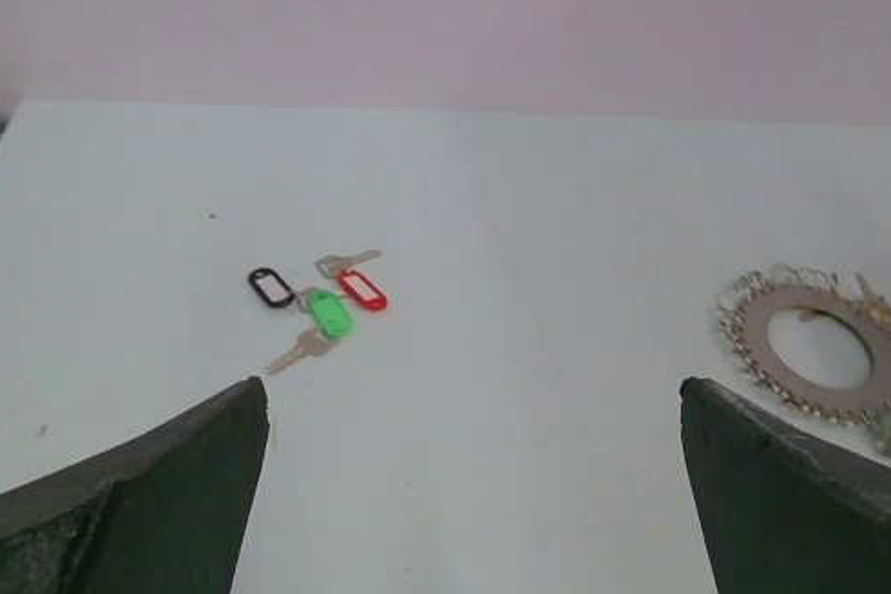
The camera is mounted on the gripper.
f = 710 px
What's the camera depth reading for the green-tagged key at pixel (325, 306)?

52.8 cm

Does the green-tagged key at pixel (325, 306) lie left or right of the jaws?

left

